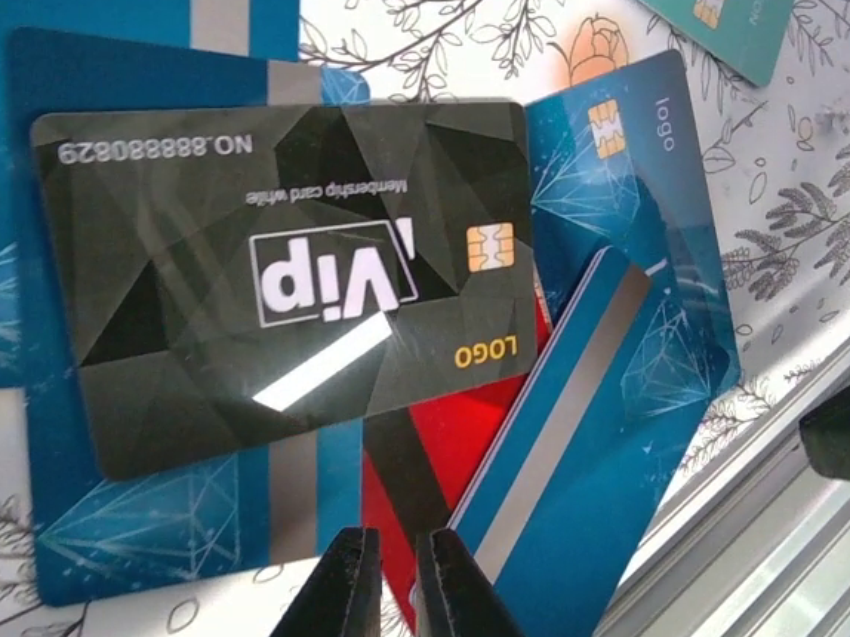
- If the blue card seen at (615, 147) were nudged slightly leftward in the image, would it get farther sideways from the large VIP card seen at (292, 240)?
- No.
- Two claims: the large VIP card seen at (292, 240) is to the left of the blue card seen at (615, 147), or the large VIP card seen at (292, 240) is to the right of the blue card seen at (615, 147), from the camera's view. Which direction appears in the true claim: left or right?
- Left.
